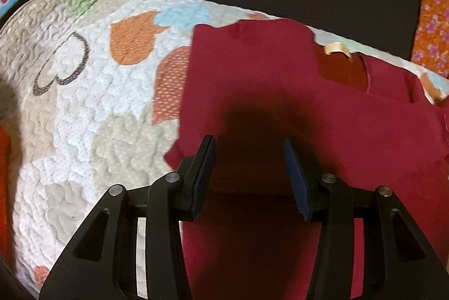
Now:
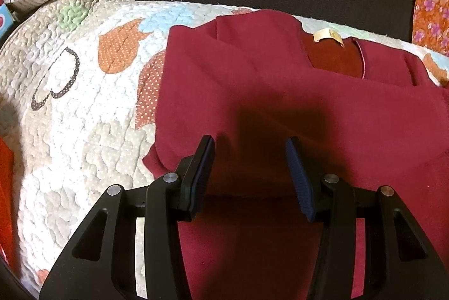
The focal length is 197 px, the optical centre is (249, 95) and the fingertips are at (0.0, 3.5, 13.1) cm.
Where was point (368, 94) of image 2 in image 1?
[371, 106]
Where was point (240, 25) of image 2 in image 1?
[261, 31]
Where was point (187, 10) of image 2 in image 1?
[203, 8]
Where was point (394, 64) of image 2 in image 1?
[395, 81]
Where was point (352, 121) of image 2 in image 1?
[355, 130]
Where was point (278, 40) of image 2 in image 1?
[296, 50]
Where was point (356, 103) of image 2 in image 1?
[359, 114]
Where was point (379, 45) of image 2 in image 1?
[383, 62]
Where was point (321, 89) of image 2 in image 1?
[329, 98]
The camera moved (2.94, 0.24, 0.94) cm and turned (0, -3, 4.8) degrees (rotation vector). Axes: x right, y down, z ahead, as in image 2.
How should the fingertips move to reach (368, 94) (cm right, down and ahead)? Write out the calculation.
Same point in image 1: (371, 106)
Lens distortion: too large to triangulate
Estimated depth ≈ 16.1 cm
Right of the camera ≈ 11.3 cm
Down from the camera ≈ -0.1 cm
From the fingertips = (right, down, depth) - fingertips = (11.3, -0.1, 16.1) - (0.0, 3.5, 13.1) = (11.3, -3.6, 3.0) cm
Between the fingers? no
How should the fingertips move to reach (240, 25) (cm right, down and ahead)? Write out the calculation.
Same point in image 1: (261, 31)
Lens distortion: small
With the camera's turn undone = (261, 31) rotated by (0, 3, -4.8) degrees = (266, 30)
Parallax in x = 266 - 240 = 26 px
Pixels from centre = 266 - 249 = 17 px
Depth = (focal length × move right - pixels from centre × move ahead) / parallax = (197 × 2.94 - 17 × 0.94) / 26 = (579.18 - 15.98) / 26 = 563.2 / 26 = 21.7 cm
Right of the camera ≈ -1.1 cm
Down from the camera ≈ -8.1 cm
From the fingertips = (right, down, depth) - fingertips = (-1.1, -8.1, 21.7) - (0.0, 3.5, 13.1) = (-1.1, -11.6, 8.6) cm
Between the fingers? no
